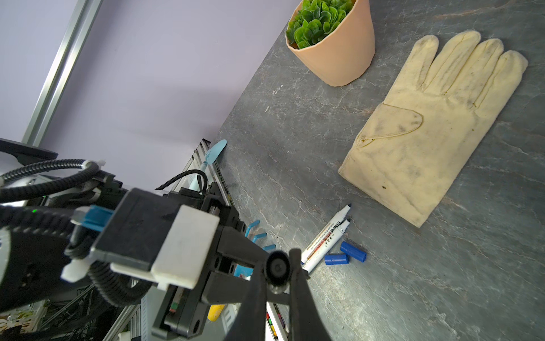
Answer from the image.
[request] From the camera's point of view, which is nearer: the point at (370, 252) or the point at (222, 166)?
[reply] the point at (370, 252)
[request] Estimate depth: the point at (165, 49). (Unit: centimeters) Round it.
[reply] 52 cm
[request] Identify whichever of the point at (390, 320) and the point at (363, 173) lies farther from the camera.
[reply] the point at (363, 173)
